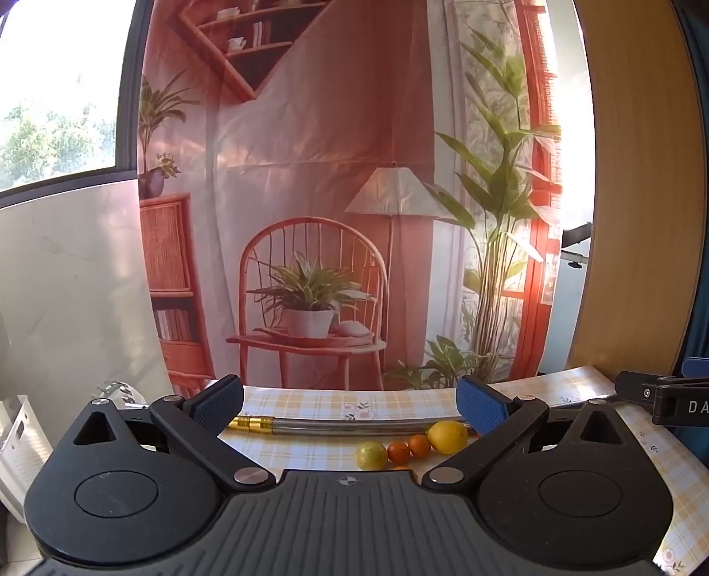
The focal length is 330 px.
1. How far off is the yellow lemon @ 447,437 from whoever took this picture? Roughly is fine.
That's 451 millimeters.
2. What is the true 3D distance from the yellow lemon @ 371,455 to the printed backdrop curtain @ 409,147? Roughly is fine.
Straight line: 687 millimeters.
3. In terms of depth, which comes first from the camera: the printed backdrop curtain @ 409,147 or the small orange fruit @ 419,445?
The small orange fruit.
